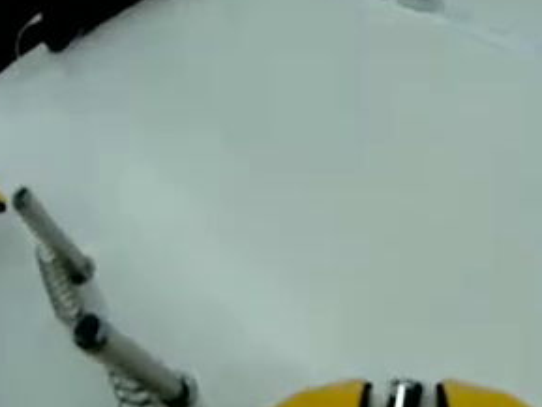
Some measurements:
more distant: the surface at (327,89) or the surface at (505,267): the surface at (327,89)
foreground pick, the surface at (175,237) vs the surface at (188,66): the surface at (175,237)
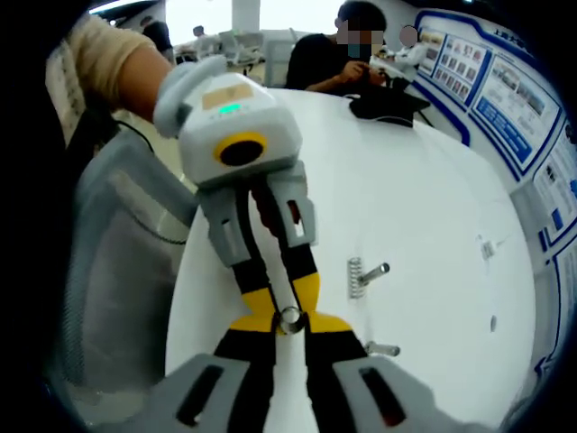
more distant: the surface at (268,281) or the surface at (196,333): the surface at (196,333)
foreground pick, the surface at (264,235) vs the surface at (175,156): the surface at (264,235)
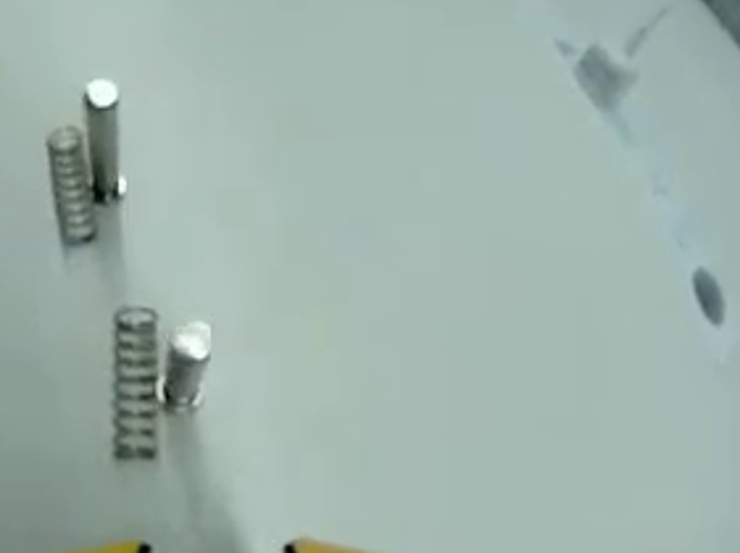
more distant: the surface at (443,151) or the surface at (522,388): the surface at (443,151)
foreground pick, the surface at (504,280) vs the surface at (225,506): the surface at (225,506)
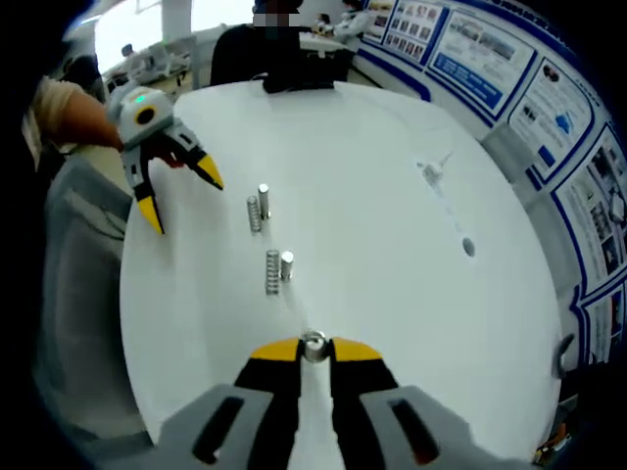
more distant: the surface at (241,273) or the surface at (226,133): the surface at (226,133)
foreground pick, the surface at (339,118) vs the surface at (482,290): the surface at (482,290)
